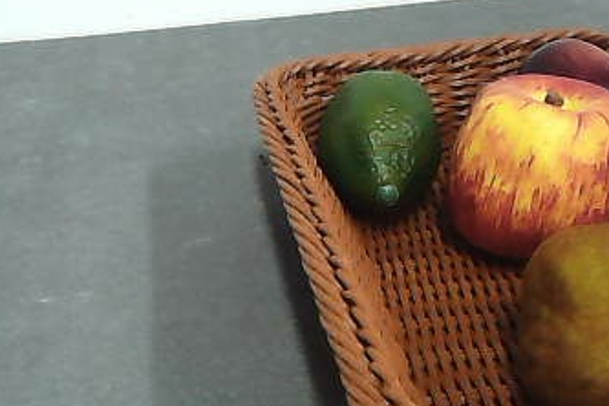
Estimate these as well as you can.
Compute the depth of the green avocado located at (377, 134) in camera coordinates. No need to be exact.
0.36 m
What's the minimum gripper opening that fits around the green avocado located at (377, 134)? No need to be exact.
0.05 m
